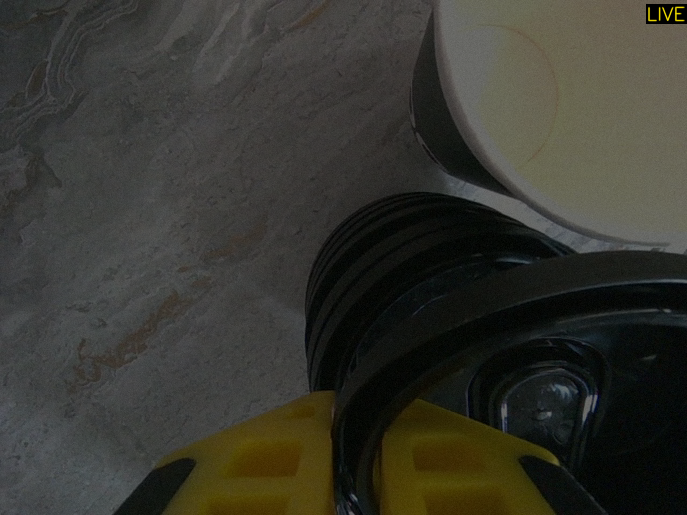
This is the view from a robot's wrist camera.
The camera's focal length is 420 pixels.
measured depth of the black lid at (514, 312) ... 0.058 m
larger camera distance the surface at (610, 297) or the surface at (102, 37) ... the surface at (102, 37)
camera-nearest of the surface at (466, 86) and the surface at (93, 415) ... the surface at (466, 86)
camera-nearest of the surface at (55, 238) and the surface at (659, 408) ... the surface at (659, 408)
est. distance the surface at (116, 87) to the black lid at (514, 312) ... 0.183 m
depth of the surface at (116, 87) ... 0.173 m
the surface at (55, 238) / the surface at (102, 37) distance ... 0.087 m
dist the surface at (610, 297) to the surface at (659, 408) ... 0.056 m
